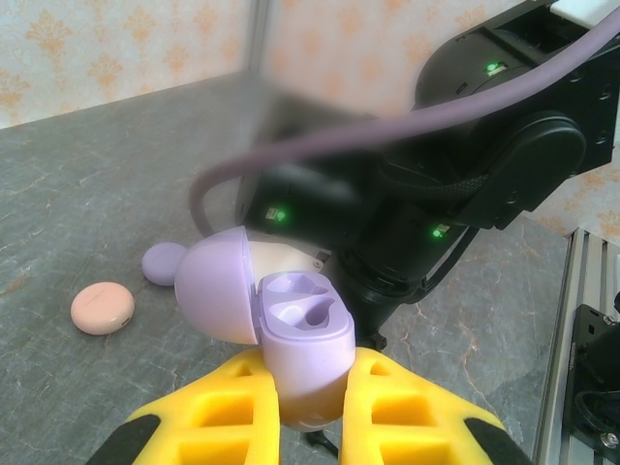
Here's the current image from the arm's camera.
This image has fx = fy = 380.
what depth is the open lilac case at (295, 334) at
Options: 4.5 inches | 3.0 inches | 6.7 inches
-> 3.0 inches
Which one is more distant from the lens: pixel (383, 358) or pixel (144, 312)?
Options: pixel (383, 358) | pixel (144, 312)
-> pixel (144, 312)
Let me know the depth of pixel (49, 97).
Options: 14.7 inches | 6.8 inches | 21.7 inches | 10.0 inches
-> 21.7 inches
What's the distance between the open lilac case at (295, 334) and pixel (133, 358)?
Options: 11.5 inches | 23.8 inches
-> 11.5 inches
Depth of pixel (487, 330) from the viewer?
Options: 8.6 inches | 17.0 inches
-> 17.0 inches
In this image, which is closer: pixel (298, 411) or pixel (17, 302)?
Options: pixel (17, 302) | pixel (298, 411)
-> pixel (298, 411)
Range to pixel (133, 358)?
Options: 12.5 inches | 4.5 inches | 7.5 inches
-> 12.5 inches
